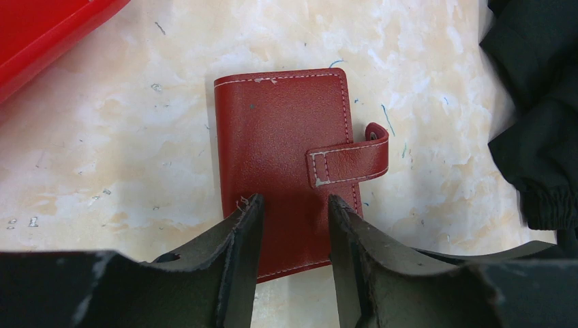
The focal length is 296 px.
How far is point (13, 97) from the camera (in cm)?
12.3
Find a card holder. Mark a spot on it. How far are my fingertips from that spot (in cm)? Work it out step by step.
Where the fingertips would meet: pixel (293, 202), depth ≈ 14.9 cm
Card holder: pixel (279, 136), depth ≈ 14.9 cm
Ahead = object depth - fingertip depth = 14.9 - 14.9 = 0.0 cm
Right of the fingertips ≈ -0.7 cm
Down from the fingertips ≈ -3.3 cm
Distance = √(ahead² + right² + down²) = √(0.0² + (-0.7)² + (-3.3)²) = 3.4 cm
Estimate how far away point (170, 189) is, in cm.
14.6
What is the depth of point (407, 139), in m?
0.216
